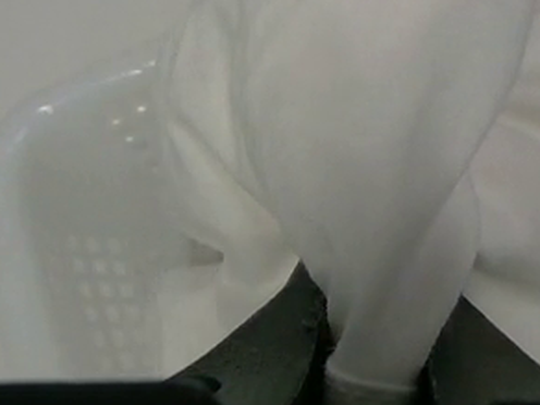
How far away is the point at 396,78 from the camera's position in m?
0.105

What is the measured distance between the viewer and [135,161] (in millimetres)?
337

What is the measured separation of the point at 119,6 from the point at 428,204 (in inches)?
14.28

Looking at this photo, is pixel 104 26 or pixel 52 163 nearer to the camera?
pixel 52 163

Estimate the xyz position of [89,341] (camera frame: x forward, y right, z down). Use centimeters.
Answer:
(29.6, -6.7, 5.2)

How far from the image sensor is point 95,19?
42.7 centimetres

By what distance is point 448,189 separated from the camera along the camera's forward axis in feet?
0.323

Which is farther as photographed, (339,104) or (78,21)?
(78,21)

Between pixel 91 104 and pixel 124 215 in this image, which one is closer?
pixel 91 104

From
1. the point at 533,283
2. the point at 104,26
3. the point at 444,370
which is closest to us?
the point at 444,370

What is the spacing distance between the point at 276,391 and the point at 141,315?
0.264m

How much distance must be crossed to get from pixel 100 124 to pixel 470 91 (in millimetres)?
232

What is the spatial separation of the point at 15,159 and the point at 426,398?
257mm

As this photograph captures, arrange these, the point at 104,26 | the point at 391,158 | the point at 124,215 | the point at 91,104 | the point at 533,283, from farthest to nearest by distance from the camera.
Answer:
the point at 104,26 > the point at 124,215 > the point at 91,104 > the point at 533,283 > the point at 391,158

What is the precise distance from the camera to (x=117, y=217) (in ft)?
1.120

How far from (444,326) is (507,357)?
12 millimetres

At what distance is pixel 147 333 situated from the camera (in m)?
0.329

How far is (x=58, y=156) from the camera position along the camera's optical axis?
310 millimetres

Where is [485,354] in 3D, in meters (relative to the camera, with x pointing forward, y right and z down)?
(0.084, 0.025, 0.018)

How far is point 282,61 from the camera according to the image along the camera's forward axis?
0.118 meters

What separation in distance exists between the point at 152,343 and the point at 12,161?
0.095 meters

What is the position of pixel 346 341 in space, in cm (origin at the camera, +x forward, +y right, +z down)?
(9.1, 1.0, 1.7)

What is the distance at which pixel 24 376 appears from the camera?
27.7 cm
